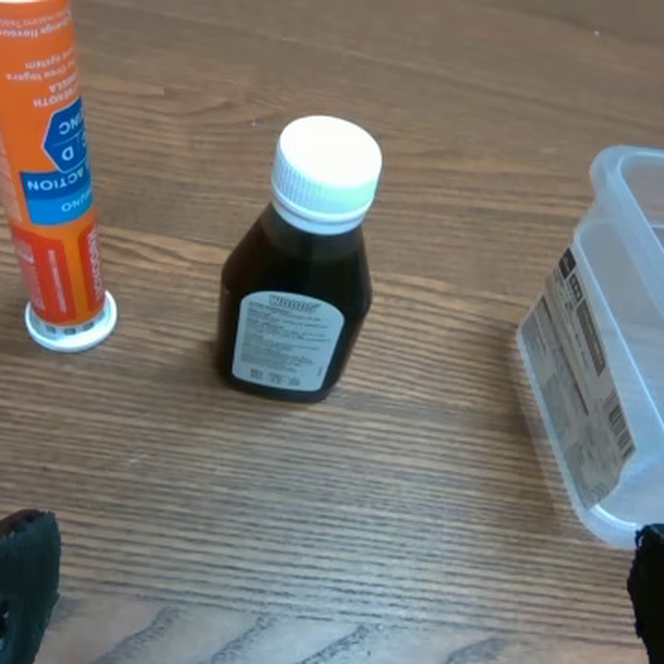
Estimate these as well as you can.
<question>up/down in my cam frame to face the white cap @ (327, 168)</question>
<answer>up</answer>
<question>Which way is the orange tube @ (15, 34) from the gripper, left or right?</question>
<answer>left</answer>
<question>Could you estimate how far the white cap @ (327, 168) is from the camera in cm?</question>
<answer>15.9</answer>
<question>I need the approach-axis distance from the fingertips to the orange tube @ (15, 34). Report lengths in cm.</question>
<answer>8.5</answer>
